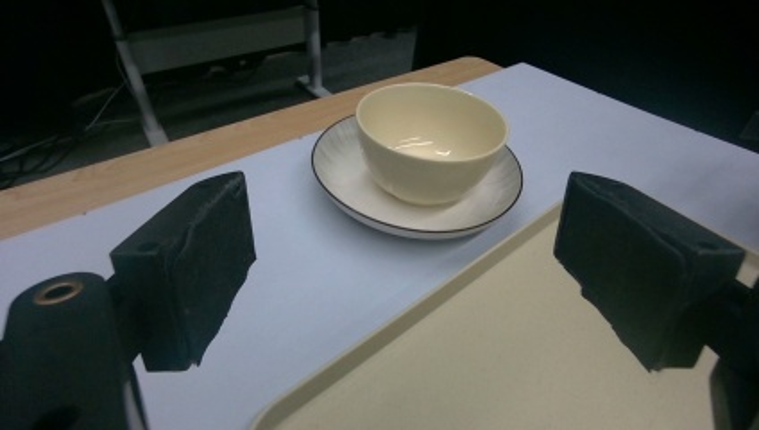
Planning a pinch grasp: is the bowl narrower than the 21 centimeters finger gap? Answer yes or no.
yes
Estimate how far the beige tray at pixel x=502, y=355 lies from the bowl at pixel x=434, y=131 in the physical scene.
21.0 centimeters
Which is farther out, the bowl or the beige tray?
the bowl
